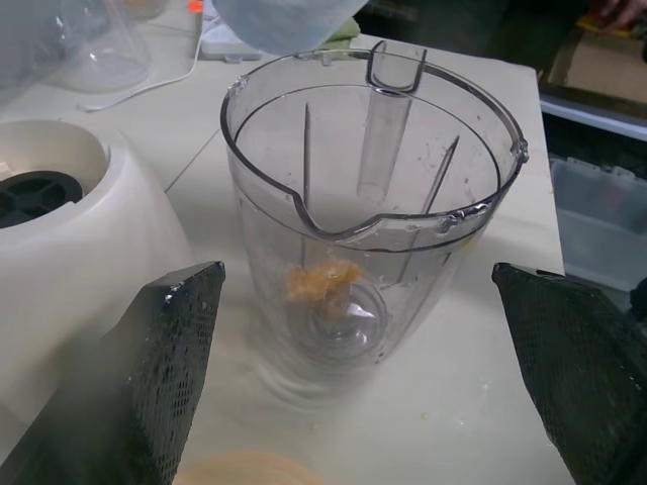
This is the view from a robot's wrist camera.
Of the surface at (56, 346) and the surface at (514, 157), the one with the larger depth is the surface at (56, 346).
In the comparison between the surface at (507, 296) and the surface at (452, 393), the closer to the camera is the surface at (507, 296).
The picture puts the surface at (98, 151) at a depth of 202 millimeters.
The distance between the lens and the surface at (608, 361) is 62 millimeters.
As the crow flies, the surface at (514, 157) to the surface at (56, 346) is 230 millimeters.
